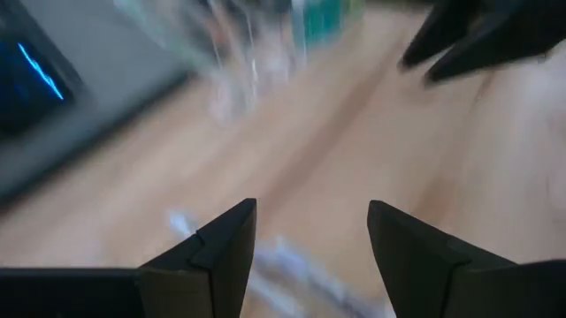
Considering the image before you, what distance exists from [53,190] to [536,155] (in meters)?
0.547

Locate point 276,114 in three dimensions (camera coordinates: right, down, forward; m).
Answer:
(-0.012, -0.063, 0.385)

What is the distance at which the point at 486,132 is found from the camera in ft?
1.035

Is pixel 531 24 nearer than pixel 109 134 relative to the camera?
Yes

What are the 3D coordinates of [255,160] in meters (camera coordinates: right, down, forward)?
(-0.035, -0.001, 0.337)

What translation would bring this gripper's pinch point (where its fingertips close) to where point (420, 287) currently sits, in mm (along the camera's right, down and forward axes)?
(24, 13, -37)

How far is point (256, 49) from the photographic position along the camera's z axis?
0.382 meters

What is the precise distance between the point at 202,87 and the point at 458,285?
0.451 metres

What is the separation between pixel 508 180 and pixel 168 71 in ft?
1.554

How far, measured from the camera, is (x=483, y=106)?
1.124 feet

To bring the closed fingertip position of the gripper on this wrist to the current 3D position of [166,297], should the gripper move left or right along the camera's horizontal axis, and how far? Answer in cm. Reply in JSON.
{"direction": "left", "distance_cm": 2.7}

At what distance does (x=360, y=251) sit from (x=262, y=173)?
13.4 centimetres

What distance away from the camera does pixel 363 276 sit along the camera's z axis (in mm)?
235

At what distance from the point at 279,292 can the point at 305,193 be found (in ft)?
0.332

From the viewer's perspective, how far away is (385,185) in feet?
0.950

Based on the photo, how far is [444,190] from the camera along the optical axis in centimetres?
27.6

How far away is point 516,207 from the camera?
0.838ft

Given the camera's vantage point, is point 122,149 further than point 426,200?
Yes

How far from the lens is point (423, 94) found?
1.221ft

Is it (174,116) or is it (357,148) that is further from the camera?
(174,116)

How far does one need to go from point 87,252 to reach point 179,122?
7.68 inches

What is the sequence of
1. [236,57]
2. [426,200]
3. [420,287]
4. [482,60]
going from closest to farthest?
[420,287], [482,60], [426,200], [236,57]

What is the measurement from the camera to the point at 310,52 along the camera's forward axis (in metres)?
0.477

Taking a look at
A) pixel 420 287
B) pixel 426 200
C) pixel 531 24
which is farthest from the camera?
pixel 426 200

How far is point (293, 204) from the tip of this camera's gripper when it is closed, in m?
0.183

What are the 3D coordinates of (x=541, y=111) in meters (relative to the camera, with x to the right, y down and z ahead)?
(0.294, -0.057, 0.324)

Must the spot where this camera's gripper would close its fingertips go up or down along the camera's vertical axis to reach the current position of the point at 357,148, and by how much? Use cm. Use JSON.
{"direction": "up", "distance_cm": 3.4}
